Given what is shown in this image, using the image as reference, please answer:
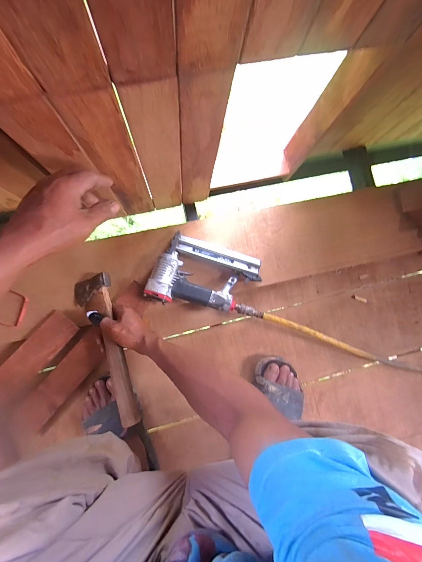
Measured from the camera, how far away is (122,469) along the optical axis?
0.415m

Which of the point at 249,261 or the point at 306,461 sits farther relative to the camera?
the point at 249,261

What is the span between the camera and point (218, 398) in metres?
0.365

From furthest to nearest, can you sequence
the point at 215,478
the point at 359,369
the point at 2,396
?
the point at 359,369
the point at 2,396
the point at 215,478

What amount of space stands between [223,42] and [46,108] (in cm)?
19.3

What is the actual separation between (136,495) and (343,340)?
1.792 ft

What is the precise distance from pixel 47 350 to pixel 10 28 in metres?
0.535

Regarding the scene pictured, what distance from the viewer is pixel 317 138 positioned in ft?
1.628

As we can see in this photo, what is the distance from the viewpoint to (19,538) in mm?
211

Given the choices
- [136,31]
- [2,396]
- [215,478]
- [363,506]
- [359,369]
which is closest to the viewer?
[363,506]

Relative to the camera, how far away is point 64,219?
0.974 feet

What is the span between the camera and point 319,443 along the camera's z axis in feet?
0.847

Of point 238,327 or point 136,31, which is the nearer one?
point 136,31

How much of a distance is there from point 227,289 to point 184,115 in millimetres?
346

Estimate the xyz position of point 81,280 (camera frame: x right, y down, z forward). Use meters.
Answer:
(-0.294, 0.000, 0.584)

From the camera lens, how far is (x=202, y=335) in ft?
2.031

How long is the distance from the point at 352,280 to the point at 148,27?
2.096ft

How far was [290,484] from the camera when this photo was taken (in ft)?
0.732

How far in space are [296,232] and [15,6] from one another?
577 mm

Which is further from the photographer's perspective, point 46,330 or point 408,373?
point 408,373

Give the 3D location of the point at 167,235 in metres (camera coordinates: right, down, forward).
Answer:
(-0.104, -0.109, 0.608)

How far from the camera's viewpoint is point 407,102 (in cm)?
52.5

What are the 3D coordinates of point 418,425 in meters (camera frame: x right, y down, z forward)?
(0.526, 0.367, 0.651)
